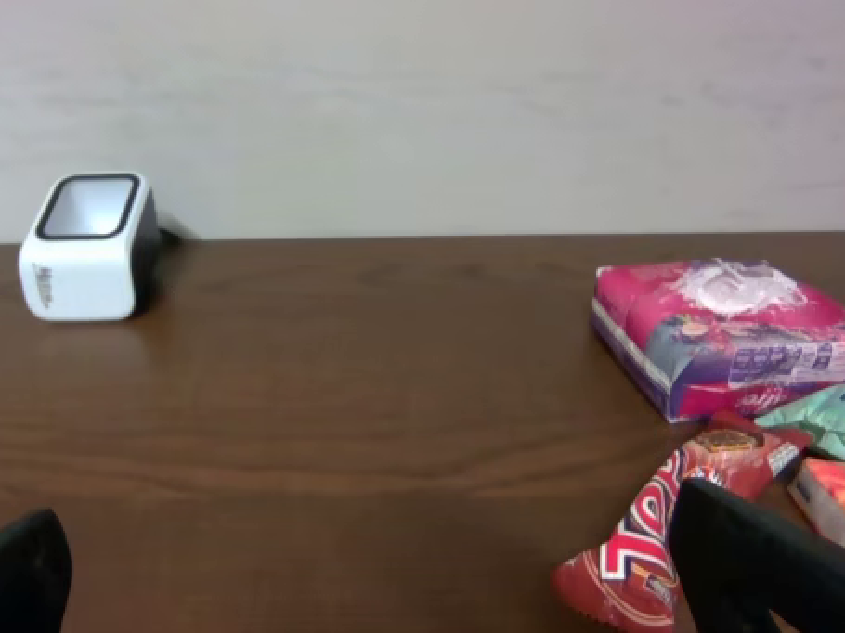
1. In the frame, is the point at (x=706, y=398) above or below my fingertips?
above
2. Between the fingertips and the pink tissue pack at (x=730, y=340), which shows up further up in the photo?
the pink tissue pack at (x=730, y=340)
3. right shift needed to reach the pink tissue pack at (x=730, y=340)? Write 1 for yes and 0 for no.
1
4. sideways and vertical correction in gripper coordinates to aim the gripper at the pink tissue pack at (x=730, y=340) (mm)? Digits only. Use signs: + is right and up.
[215, -76]
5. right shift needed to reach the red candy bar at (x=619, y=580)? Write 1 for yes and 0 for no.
1
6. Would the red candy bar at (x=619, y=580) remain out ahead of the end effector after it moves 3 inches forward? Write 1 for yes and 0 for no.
1
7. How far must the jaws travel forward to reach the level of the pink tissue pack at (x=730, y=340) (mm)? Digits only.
238
